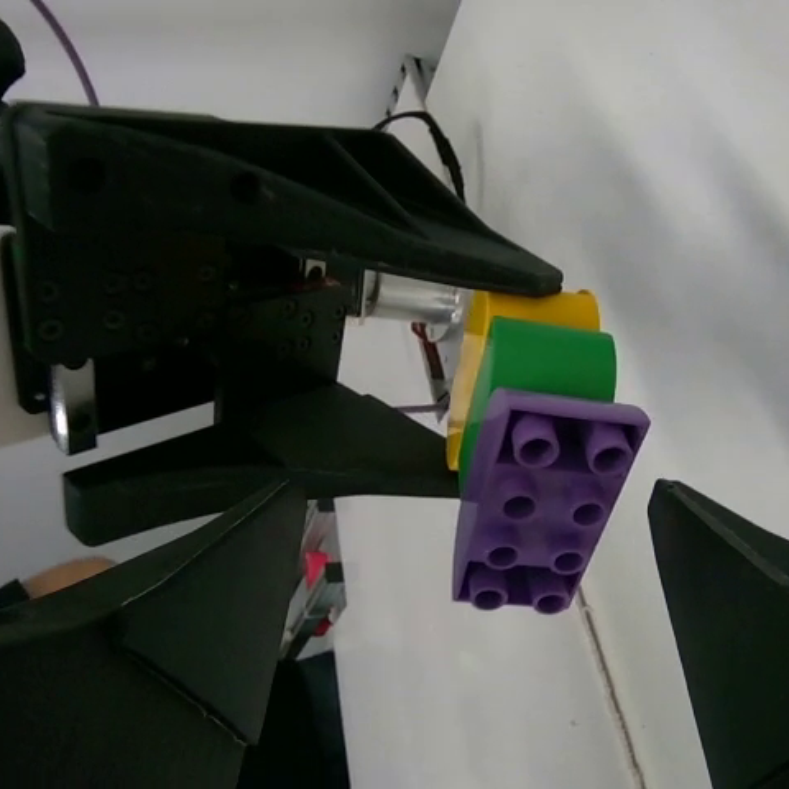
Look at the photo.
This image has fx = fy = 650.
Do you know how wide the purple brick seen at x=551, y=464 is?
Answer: approximately 3.4 cm
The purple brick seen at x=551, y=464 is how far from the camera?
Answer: approximately 14.4 cm
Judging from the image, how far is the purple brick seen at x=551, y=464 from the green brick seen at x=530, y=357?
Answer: approximately 2.6 cm
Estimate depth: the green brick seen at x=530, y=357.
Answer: approximately 15.3 cm
